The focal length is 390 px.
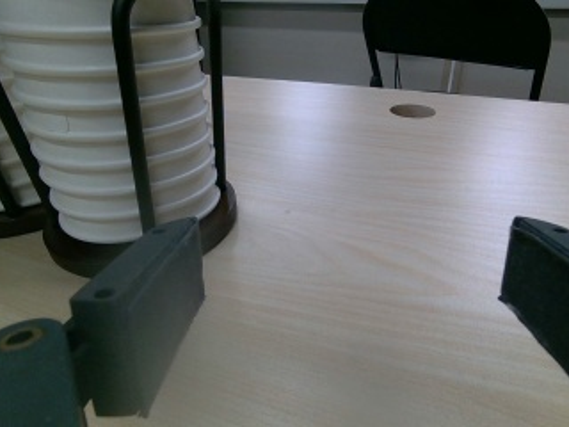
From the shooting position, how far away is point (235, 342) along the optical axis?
0.546 feet

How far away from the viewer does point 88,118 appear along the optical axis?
17.1 cm

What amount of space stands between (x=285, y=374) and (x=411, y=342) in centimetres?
5.4

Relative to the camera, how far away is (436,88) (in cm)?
147.9

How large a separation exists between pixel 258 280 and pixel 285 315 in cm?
2.9

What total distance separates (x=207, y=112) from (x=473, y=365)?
174 millimetres

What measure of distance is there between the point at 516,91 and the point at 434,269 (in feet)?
4.855

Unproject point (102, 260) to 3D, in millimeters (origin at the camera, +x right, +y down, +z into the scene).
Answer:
(-90, 24, 201)

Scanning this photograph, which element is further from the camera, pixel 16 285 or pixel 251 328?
pixel 16 285

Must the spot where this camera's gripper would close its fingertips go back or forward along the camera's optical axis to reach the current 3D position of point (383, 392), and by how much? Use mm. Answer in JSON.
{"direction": "forward", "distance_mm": 31}

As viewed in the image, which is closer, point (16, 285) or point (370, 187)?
point (16, 285)

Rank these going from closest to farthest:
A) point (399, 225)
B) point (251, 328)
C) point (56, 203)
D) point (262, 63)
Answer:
point (251, 328), point (56, 203), point (399, 225), point (262, 63)

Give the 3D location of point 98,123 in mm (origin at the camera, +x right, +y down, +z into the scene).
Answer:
(-79, -39, 173)

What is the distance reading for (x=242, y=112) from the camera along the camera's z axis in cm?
42.8

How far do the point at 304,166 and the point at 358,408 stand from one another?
203 millimetres

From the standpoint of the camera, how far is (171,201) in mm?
203

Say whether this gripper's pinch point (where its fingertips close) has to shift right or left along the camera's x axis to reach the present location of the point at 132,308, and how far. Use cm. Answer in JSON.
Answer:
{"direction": "left", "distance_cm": 4.5}

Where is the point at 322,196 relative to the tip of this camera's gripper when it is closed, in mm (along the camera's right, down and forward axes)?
(8, -18, 155)

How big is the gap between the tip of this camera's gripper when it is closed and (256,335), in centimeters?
8.1

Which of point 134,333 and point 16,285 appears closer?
point 134,333

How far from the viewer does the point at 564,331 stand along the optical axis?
7.7 centimetres

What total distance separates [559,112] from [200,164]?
1.308ft

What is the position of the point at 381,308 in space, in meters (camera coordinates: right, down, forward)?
(0.045, 0.044, 0.177)

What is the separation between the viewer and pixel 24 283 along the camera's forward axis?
208mm

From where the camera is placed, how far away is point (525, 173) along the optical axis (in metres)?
0.281

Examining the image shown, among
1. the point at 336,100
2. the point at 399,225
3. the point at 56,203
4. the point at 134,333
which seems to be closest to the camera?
the point at 134,333

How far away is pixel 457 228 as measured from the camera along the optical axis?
0.226 m
